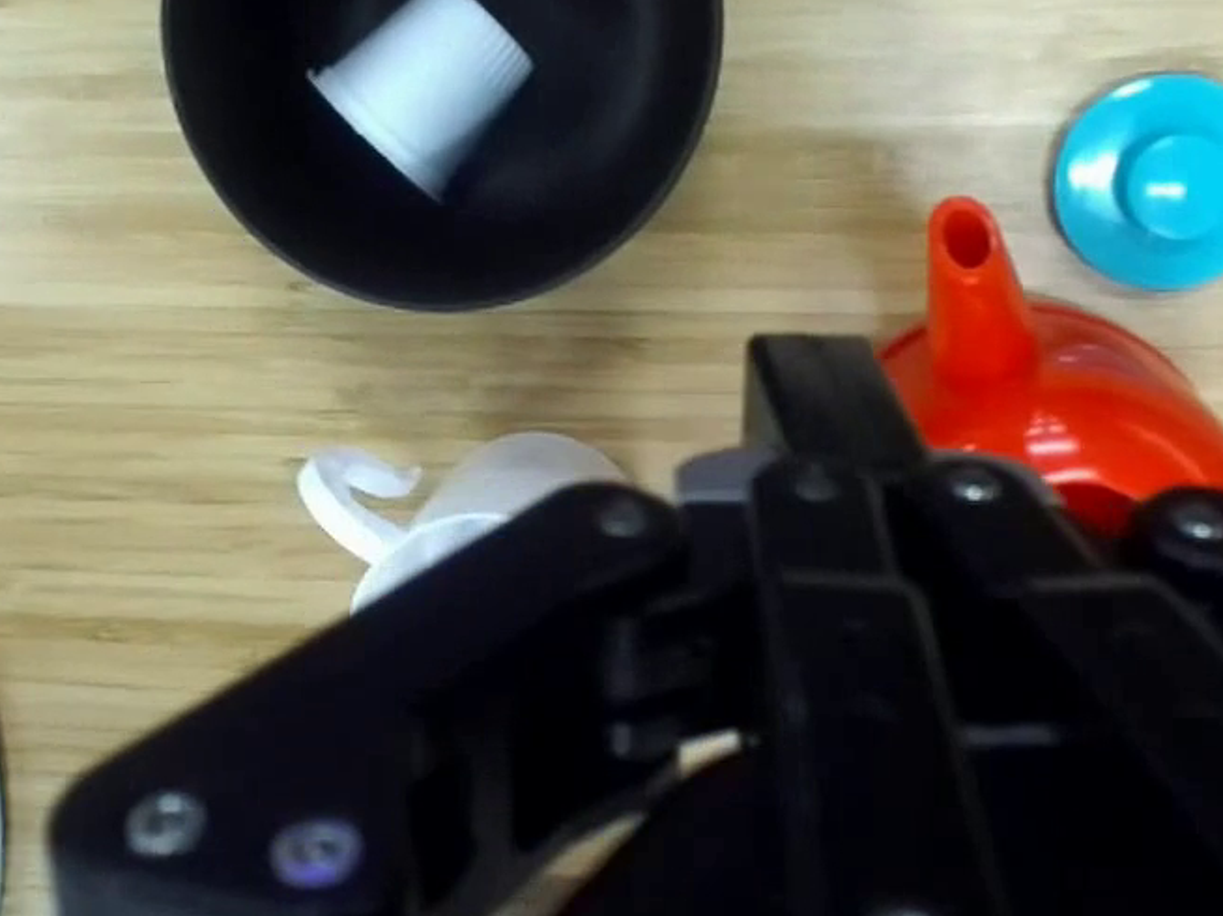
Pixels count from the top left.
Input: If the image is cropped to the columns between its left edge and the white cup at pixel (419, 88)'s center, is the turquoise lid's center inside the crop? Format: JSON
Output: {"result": "no"}
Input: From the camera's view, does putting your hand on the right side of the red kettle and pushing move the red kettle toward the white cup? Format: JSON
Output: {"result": "yes"}
